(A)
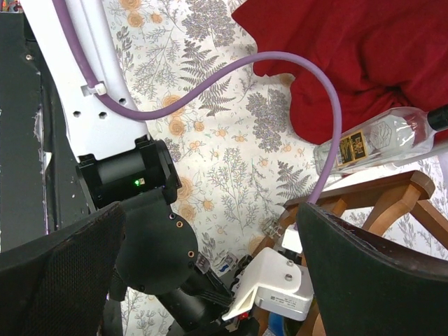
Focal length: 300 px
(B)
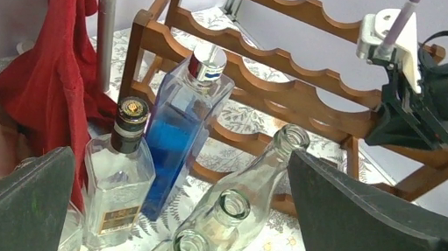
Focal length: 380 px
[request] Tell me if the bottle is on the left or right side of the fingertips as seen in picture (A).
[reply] Right
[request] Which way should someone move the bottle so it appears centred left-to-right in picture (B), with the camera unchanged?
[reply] Right
